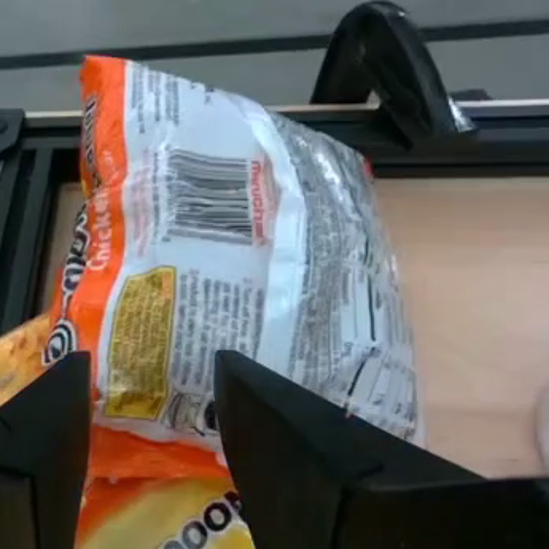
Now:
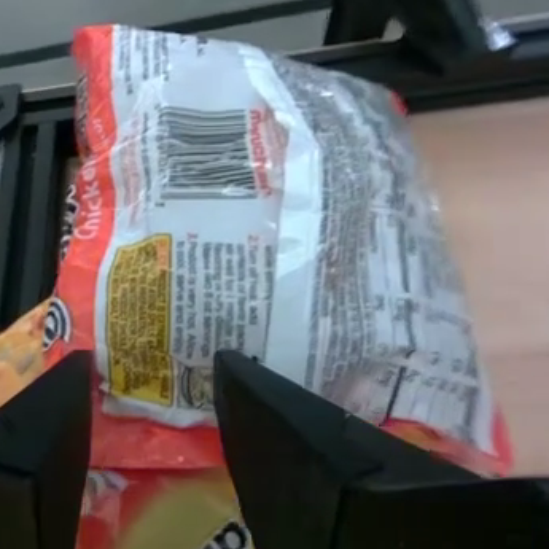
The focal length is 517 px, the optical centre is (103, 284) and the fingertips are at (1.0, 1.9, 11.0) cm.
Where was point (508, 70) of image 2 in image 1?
[466, 151]
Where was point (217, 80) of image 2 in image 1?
[222, 128]
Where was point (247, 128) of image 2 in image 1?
[248, 177]
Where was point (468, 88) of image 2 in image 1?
[429, 161]
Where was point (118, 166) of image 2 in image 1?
[129, 200]
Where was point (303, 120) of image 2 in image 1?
[295, 177]
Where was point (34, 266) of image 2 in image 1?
[19, 283]
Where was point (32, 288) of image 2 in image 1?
[16, 304]
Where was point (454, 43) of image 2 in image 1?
[424, 121]
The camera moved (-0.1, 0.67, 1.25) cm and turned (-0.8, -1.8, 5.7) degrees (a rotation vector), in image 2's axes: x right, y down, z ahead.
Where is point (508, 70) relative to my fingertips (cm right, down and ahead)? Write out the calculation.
Match in image 1: (466, 151)
Lens distortion: small
Corrected for the turn = (466, 151) rotated by (0.8, 1.8, -5.7) degrees = (476, 103)
Disparity in y = 103 − 70 = 33 px
Pixels from centre = 103 − 284 = -181 px
Depth = (focal length × move down − pixels from centre × move ahead) / disparity = (517 × 0.67 − (-181) × 1.25) / 33 = (346.39 − (-226.25)) / 33 = 572.64 / 33 = 17.4 cm
Right of the camera ≈ 13.9 cm
Down from the camera ≈ -7.2 cm
From the fingertips = (right, down, depth) − fingertips = (13.9, -7.2, 17.4) − (1.0, 1.9, 11.0) = (12.9, -9.1, 6.4) cm
Would closing now pinch that exact spot? no
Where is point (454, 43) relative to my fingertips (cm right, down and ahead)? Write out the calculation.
Match in image 1: (424, 121)
Lens distortion: small
Corrected for the turn = (424, 121) rotated by (0.8, 1.8, -5.7) degrees = (430, 77)
Disparity in y = 77 − 43 = 34 px
Pixels from centre = 77 − 284 = -207 px
Depth = (focal length × move down − pixels from centre × move ahead) / disparity = (517 × 0.67 − (-207) × 1.25) / 34 = (346.39 − (-258.75)) / 34 = 605.14 / 34 = 17.8 cm
Right of the camera ≈ 12.3 cm
Down from the camera ≈ -8.4 cm
From the fingertips = (right, down, depth) − fingertips = (12.3, -8.4, 17.8) − (1.0, 1.9, 11.0) = (11.3, -10.3, 6.8) cm
Would closing now pinch that exact spot? no
